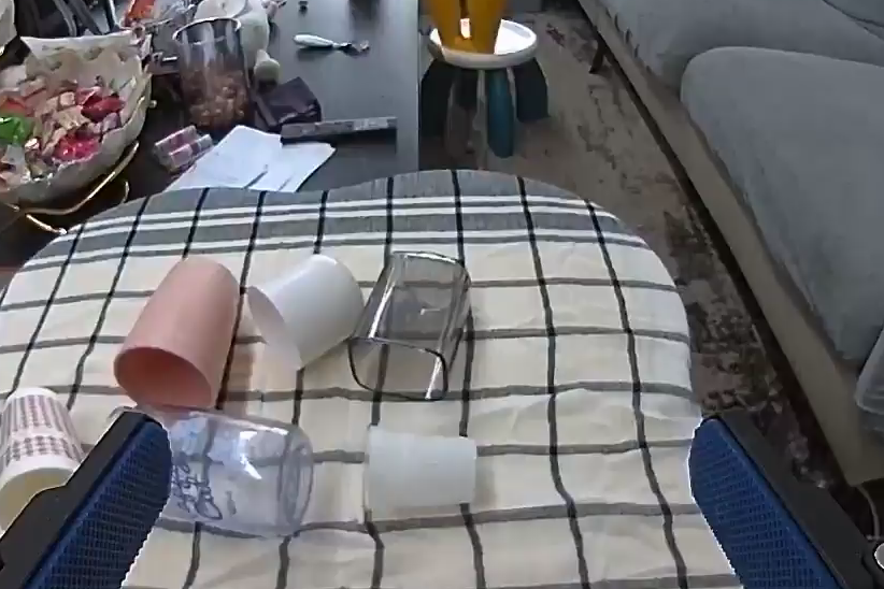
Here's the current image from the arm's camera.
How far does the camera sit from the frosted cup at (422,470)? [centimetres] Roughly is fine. 36 cm
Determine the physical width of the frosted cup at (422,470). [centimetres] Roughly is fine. 6 cm
